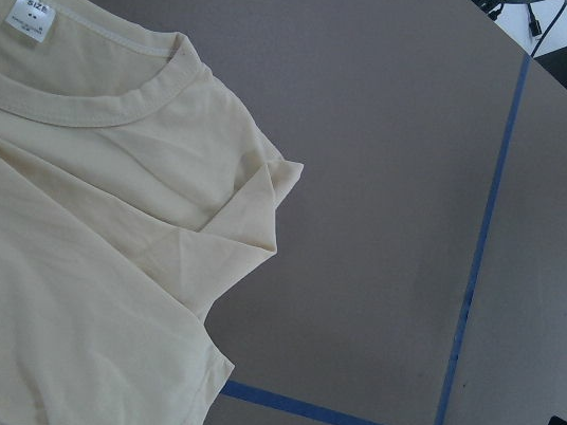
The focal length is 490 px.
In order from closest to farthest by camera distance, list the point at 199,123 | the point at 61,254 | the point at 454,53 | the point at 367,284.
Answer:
the point at 61,254 → the point at 199,123 → the point at 367,284 → the point at 454,53

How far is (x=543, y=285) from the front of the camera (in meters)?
0.520

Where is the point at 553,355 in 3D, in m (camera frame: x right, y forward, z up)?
(0.283, 0.522, -0.150)

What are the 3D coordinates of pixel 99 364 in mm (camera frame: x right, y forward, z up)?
(-100, 263, -83)

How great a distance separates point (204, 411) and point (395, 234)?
210 mm

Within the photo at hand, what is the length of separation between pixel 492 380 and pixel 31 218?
42.1 cm

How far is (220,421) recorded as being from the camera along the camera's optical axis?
0.320 m

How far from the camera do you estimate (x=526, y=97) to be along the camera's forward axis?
0.527m

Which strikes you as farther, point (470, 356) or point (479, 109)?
point (479, 109)

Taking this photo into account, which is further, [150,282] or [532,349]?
[532,349]

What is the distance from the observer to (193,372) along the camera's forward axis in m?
0.291

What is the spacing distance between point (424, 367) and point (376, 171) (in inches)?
6.77

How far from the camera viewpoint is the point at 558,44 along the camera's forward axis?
0.739m

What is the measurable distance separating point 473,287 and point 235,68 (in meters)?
0.293

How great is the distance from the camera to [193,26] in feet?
1.090

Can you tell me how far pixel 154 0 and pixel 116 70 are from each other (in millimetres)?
57

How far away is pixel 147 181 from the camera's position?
30.4cm

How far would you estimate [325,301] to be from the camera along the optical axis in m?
0.372

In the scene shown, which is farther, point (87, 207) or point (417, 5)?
point (417, 5)

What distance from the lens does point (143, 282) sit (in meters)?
0.281

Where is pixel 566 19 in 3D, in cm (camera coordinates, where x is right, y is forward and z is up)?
(42.3, 75.9, 28.9)

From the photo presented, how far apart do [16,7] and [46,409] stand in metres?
0.219

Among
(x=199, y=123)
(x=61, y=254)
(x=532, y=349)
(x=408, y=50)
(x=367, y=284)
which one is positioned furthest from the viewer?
(x=532, y=349)
